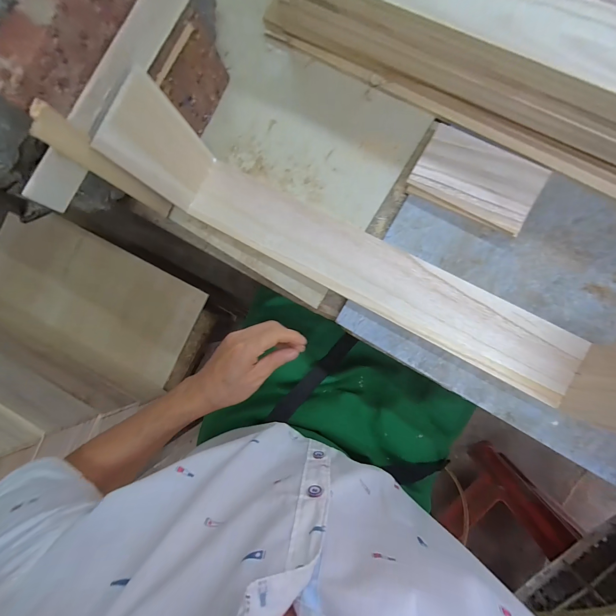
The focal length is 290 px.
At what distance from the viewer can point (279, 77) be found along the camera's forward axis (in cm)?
42.3

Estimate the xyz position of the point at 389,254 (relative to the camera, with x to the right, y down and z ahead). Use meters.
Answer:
(0.106, -0.070, 0.378)

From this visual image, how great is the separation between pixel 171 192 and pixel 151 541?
0.381 meters

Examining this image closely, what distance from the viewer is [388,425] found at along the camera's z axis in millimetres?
443

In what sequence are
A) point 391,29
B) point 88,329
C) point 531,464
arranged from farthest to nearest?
point 531,464
point 88,329
point 391,29

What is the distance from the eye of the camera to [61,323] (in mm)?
691

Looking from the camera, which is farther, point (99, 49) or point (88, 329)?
point (88, 329)

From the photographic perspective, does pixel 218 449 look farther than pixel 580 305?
No

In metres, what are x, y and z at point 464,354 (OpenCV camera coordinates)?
(0.194, 0.058, 0.357)

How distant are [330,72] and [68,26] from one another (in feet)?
1.011

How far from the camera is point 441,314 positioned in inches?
14.35

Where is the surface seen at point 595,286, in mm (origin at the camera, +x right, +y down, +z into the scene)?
(354, -26, 354)

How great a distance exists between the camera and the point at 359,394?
0.458 meters

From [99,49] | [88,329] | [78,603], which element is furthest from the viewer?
[88,329]

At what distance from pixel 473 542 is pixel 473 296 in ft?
3.384

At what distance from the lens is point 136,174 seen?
33.5 cm

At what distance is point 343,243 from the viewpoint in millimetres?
392

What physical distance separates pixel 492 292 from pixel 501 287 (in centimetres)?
1.5

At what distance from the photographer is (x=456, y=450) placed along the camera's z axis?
38.77 inches

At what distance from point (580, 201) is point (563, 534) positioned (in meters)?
0.747

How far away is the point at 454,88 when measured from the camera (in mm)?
348

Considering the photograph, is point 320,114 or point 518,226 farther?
point 320,114

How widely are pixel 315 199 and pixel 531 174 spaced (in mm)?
272
